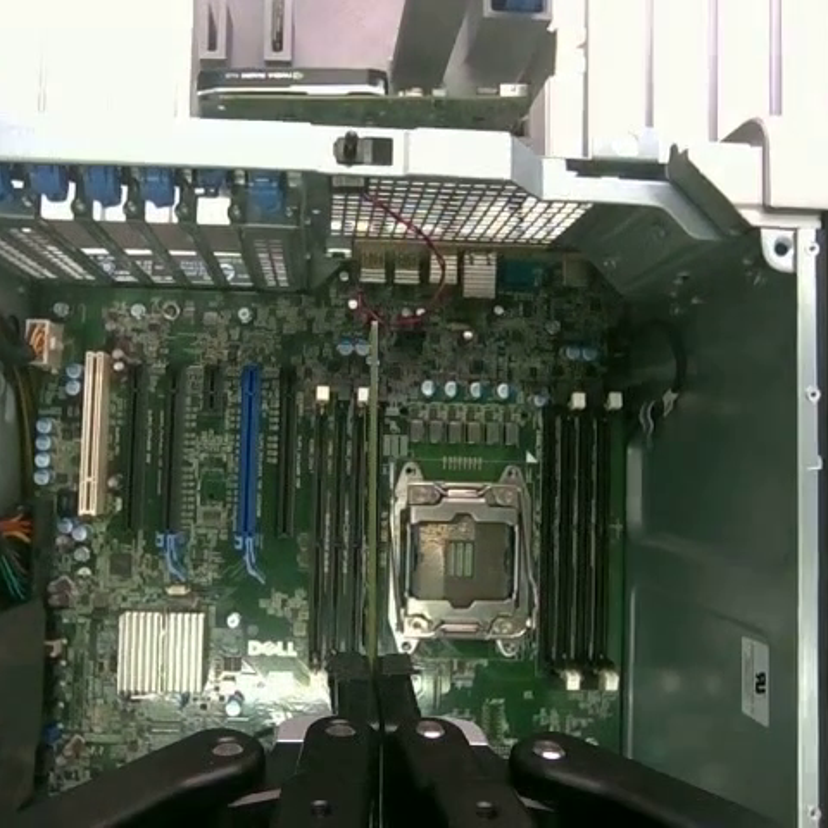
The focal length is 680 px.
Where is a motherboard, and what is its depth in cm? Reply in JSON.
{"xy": [256, 452], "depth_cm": 36.2}
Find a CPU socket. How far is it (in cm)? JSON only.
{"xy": [463, 577], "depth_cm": 36.4}
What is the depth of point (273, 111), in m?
0.326
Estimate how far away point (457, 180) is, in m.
0.228
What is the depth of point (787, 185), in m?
0.229
